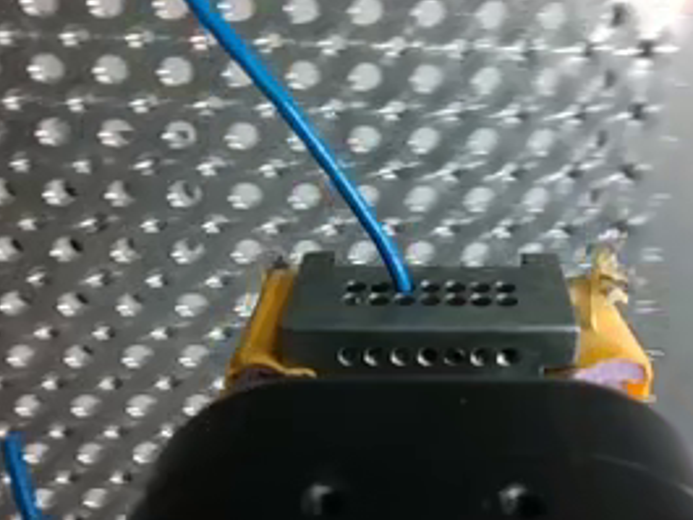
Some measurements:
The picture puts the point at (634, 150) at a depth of 28.6 cm.
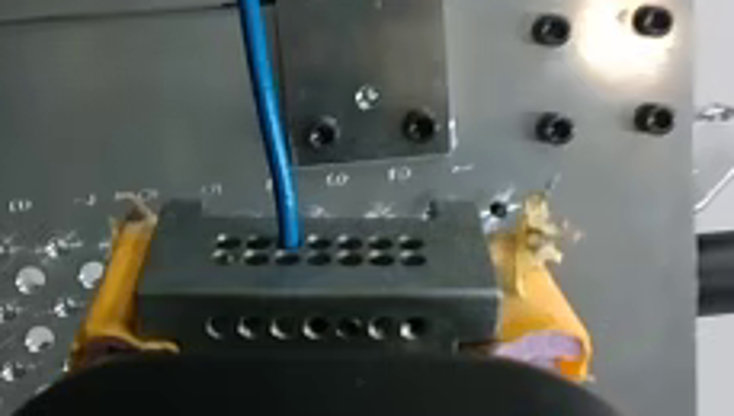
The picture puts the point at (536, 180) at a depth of 32.7 cm.
